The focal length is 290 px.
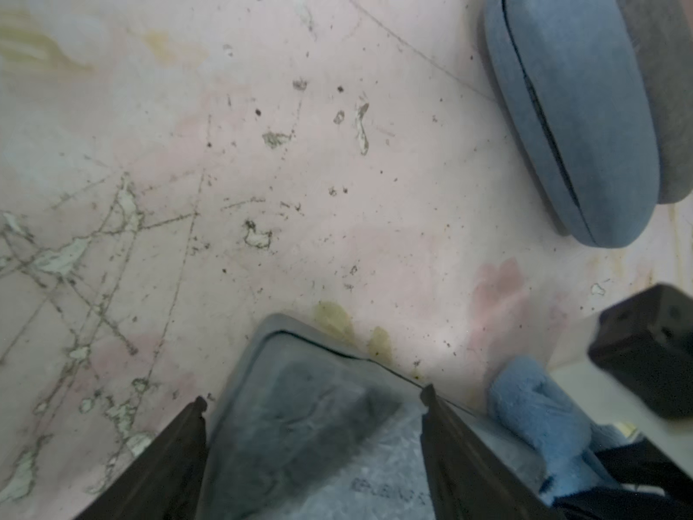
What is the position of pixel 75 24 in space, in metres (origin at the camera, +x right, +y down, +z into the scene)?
(-0.087, -0.071, 0.083)

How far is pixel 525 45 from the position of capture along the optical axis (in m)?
0.15

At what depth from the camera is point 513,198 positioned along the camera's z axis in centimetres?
18.5

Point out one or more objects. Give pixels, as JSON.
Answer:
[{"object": "case", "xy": [291, 427]}]

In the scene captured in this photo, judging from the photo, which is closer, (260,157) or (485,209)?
(260,157)

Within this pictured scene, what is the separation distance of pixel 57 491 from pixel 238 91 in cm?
14.7

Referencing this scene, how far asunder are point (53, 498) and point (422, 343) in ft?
0.52

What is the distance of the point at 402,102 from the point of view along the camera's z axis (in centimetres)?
14.3

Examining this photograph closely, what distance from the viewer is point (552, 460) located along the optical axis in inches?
6.47

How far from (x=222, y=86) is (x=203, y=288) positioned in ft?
0.24

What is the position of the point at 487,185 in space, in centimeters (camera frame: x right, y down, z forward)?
(7.9, -4.0, 17.4)

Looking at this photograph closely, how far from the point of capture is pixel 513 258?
0.619ft

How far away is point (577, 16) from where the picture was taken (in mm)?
142

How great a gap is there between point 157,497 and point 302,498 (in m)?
0.05

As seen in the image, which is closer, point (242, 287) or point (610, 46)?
point (242, 287)

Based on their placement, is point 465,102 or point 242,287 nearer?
point 242,287

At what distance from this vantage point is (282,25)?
113 mm

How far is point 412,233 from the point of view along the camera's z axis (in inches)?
5.97
